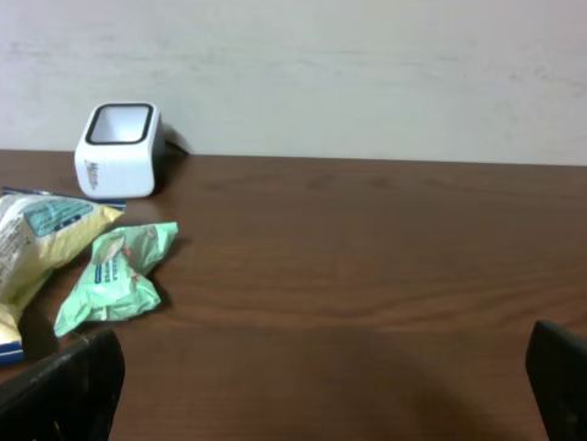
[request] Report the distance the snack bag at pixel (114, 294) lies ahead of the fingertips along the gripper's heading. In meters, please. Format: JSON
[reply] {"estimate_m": 0.178}
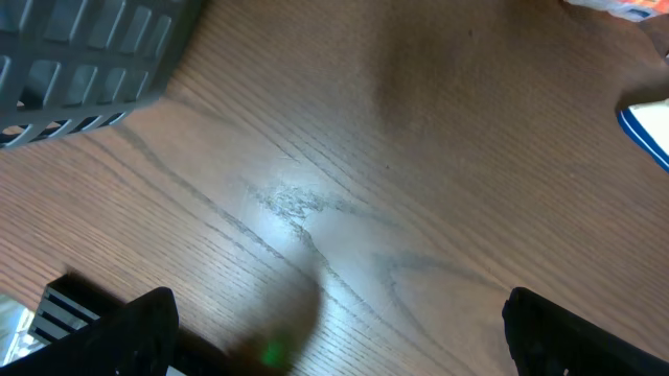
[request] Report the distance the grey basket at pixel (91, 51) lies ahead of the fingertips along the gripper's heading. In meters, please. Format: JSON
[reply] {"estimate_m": 0.099}
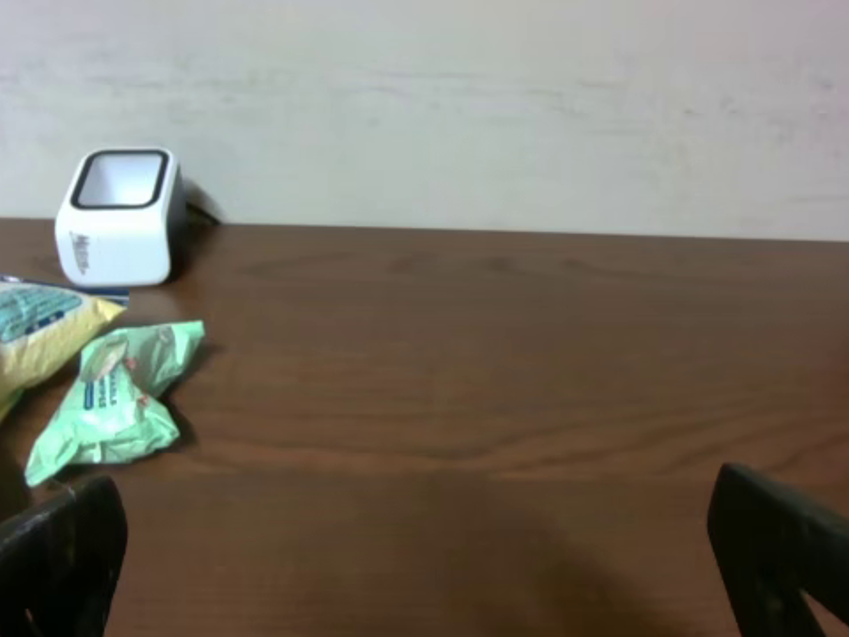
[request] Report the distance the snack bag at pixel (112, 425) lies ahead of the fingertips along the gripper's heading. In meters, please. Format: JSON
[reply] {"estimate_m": 0.178}
